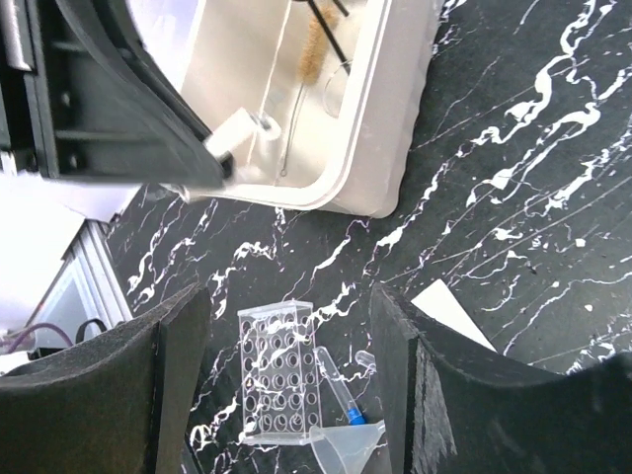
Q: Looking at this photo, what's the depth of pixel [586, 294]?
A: It's 315 millimeters away.
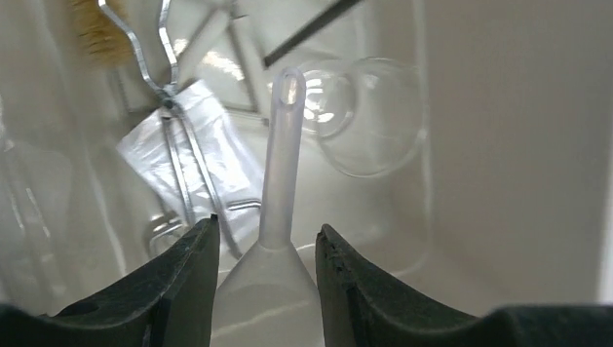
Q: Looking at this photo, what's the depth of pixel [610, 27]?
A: It's 147 millimeters away.
